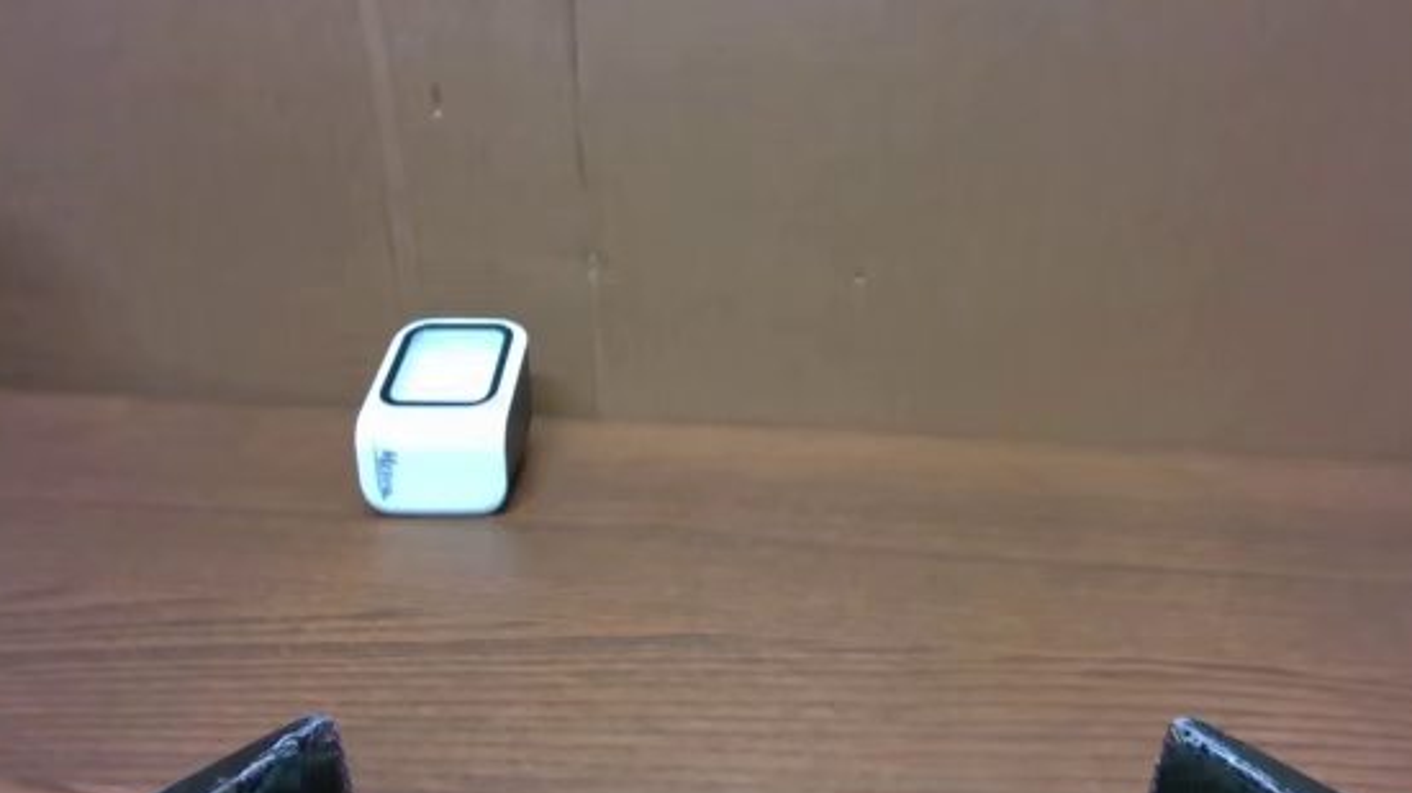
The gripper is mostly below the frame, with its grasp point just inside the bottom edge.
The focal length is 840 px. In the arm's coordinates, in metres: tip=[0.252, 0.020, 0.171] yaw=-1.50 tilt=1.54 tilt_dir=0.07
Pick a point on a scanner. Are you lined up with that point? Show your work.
Scanner: at (445, 419)
Going straight down, the gripper lands: below the picture
Error right in the picture ≈ -0.178 m
Error up in the picture ≈ 0.380 m
Picture right, in the arm's axes = (cos(yaw), sin(yaw)) = (cos(-1.50), sin(-1.50)) = (0.071, -0.997)
Picture up, in the arm's axes = (-sin(yaw), cos(yaw)) = (0.997, 0.071)
Move = error right × picture right + error up × picture up = -0.178 × (0.071, -0.997) + 0.380 × (0.997, 0.071) = (0.366, 0.204) m
New position = tip + move = (0.252, 0.020) + (0.366, 0.204) = (0.618, 0.224) m
Distance to move = √(0.366² + 0.204²) = 0.419 m
Lined up (within 0.02 m)? 0.419 ≥ 0.02, so no
